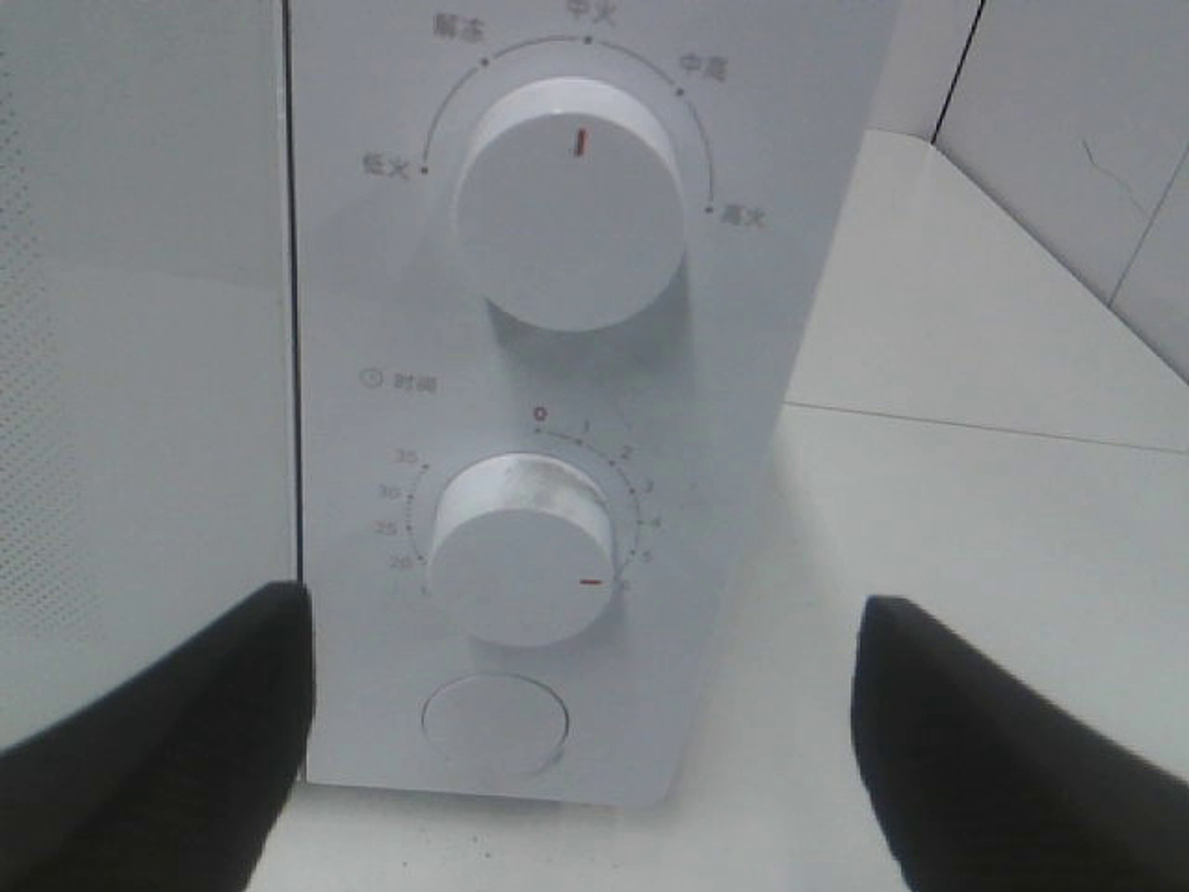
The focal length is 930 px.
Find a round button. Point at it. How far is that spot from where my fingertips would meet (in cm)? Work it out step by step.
Where the fingertips would meet: at (597, 653), depth ≈ 12.0 cm
Round button: at (493, 723), depth ≈ 22.0 cm
Ahead = object depth - fingertip depth = 22.0 - 12.0 = 10.0 cm
Right of the fingertips ≈ -2.4 cm
Down from the fingertips ≈ 4.2 cm
Distance = √(ahead² + right² + down²) = √(10.0² + (-2.4)² + 4.2²) = 11.1 cm
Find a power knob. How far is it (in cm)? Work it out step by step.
Position in the image: (573, 203)
Edges: (568, 77), (568, 329)
Apparent size = 329 - 77 = 252 px
Physical size ≈ 3.9 cm
Distance = focal length × physical size / apparent size = 930 × 3.9 / 252 = 14.4 cm
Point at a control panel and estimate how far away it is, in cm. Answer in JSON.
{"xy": [556, 391], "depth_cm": 17.5}
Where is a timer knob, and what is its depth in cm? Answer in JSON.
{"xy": [524, 549], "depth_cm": 17.4}
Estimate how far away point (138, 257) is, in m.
0.161
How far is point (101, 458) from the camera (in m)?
0.182
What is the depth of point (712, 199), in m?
0.157
